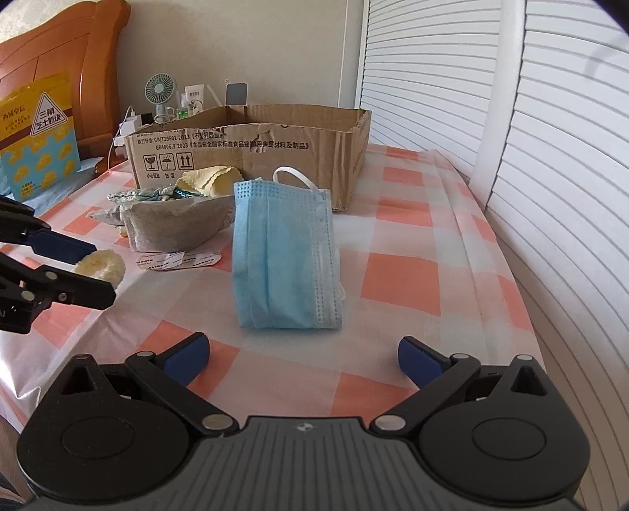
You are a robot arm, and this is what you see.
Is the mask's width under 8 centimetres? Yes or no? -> yes
